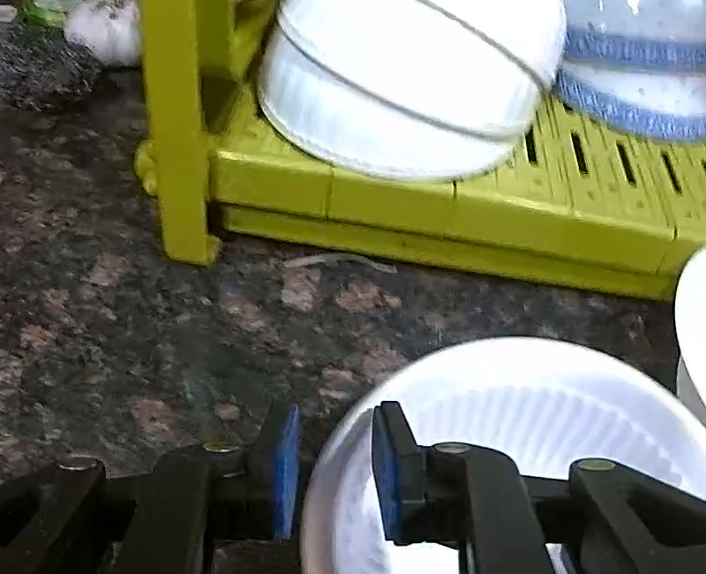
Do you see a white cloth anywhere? No.
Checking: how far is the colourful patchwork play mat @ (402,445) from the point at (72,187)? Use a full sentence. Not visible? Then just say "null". null
